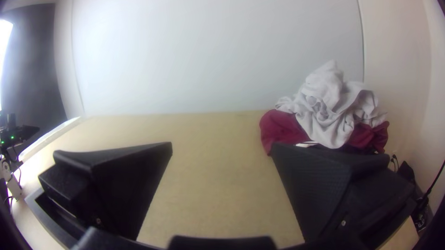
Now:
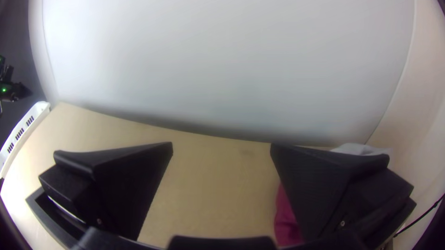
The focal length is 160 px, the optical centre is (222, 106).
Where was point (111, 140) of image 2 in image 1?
[141, 124]
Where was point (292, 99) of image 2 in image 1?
[272, 81]
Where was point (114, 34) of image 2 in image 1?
[143, 58]
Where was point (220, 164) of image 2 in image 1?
[221, 121]
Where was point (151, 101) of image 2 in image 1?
[172, 104]
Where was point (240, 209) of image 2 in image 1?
[235, 139]
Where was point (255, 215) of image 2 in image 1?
[247, 141]
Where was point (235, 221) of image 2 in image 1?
[231, 145]
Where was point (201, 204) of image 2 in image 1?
[206, 139]
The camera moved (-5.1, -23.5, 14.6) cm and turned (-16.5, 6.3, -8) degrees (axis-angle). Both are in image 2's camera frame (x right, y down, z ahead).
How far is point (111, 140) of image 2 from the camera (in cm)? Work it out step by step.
Same point in image 1: (141, 124)
Lens distortion: too large to triangulate
Estimated depth ≈ 36.9 cm
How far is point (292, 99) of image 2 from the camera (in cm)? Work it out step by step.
Same point in image 1: (272, 81)
Lens distortion: too large to triangulate
Estimated depth ≈ 45.0 cm
